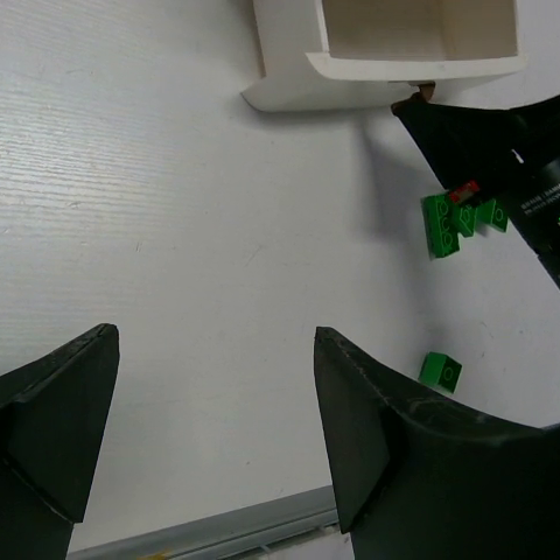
Prompt: To place a caption next to the green brick at pixel (491, 215) outside the gap between the green brick at pixel (491, 215) and the gripper, should it sit to the right or left of the green brick at pixel (491, 215)?
Response: right

Prompt: In a list sorted by decreasing x-coordinate, would an object exactly at the image centre come before or after the small dark green lego at pixel (440, 372)?
Response: after

Prompt: If one arm comes in from the left edge of the photo and another from the right, which arm is nearer to the small dark green lego at pixel (440, 372), right or left?
Response: right

Prompt: Gust hitting the green brick at pixel (491, 215) on its centre-facing side: would it move right or left in the photo?
Response: right

